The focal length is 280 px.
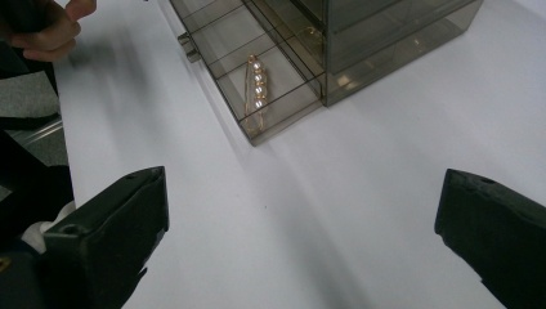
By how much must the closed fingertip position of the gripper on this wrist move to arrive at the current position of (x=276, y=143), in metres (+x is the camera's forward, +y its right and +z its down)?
(0.097, -0.006, -0.017)

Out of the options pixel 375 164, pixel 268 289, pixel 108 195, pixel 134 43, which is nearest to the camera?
pixel 108 195

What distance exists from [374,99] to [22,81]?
174.9 cm

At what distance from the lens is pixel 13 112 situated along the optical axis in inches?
49.22

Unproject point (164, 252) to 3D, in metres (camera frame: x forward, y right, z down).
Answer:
(0.189, -0.073, 0.066)

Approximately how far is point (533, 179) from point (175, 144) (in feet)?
0.80

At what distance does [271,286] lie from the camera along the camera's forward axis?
0.17 meters

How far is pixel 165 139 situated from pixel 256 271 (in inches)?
5.07

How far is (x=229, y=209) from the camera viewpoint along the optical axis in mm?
194

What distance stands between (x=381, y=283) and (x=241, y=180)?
4.31 inches

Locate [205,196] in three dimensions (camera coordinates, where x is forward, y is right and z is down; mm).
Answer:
(201, -48, 30)

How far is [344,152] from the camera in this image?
19.6cm

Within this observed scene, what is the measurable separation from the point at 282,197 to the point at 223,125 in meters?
0.08

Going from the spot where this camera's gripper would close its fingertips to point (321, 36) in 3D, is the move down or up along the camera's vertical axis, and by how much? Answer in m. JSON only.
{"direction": "up", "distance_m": 0.078}

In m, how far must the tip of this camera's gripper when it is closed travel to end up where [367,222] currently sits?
0.09

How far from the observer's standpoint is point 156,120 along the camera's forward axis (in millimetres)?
241

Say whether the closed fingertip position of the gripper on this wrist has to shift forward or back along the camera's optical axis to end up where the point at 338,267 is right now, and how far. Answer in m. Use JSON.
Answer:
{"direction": "forward", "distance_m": 0.053}

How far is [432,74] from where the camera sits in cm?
21.2

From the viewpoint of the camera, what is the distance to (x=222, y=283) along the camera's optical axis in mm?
173

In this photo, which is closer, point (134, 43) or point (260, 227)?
point (260, 227)

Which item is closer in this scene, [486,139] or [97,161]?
[486,139]

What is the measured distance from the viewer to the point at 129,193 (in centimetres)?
7.0

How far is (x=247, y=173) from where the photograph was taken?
20.3 centimetres

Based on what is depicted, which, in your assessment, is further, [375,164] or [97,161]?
[97,161]

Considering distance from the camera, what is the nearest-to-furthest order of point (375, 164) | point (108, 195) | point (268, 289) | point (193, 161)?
point (108, 195), point (268, 289), point (375, 164), point (193, 161)

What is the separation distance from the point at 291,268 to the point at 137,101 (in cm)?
19.9

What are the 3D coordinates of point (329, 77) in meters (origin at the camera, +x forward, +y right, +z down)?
(0.186, 0.038, -0.052)
